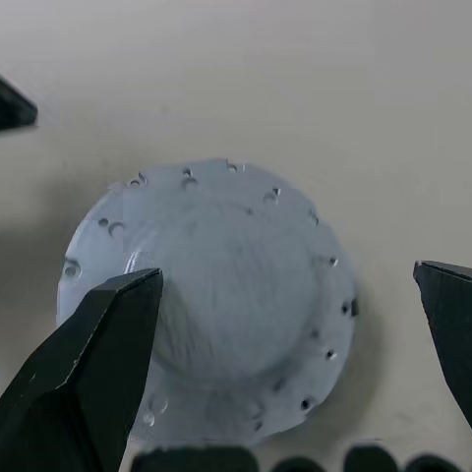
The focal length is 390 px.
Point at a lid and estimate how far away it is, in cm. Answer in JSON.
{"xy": [214, 295], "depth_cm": 10.2}
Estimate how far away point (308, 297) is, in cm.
10.6
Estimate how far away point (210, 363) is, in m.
0.099
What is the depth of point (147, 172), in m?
0.114
